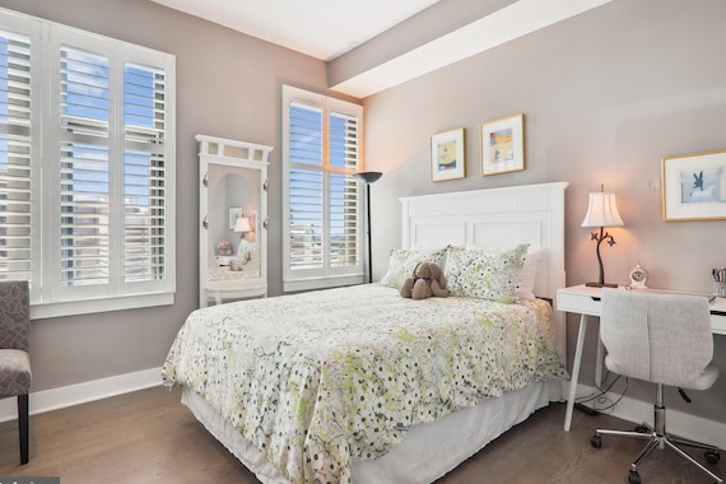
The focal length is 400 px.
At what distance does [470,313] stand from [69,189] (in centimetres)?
299

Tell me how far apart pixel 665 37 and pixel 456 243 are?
2101mm

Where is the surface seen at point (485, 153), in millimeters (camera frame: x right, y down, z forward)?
(1110, -798, 3577)

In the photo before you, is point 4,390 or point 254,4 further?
point 254,4

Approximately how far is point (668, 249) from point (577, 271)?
0.60 metres

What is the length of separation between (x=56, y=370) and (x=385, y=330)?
8.47 ft

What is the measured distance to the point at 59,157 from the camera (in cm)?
301

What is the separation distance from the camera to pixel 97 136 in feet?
10.4

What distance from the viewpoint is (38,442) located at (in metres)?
2.52

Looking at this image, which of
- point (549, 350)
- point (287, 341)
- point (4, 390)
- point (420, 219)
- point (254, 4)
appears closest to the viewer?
point (287, 341)

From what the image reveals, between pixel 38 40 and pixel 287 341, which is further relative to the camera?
pixel 38 40

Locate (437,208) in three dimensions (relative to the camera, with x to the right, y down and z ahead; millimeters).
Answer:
(732, -331, 3908)

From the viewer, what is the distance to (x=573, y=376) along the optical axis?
2525 millimetres

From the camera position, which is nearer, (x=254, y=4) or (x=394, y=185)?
(x=254, y=4)

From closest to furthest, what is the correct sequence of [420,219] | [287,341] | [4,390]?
[287,341] < [4,390] < [420,219]

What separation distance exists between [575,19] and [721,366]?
100 inches

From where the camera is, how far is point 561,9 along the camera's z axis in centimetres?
287

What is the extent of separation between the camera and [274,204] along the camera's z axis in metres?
4.17

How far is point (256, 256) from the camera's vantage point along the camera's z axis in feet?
13.1

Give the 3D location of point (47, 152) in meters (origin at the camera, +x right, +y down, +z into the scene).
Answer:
(-2.24, -0.64, 2.96)

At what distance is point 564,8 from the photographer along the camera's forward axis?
2.85 metres

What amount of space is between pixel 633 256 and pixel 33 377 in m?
4.28

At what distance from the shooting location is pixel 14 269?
286 cm
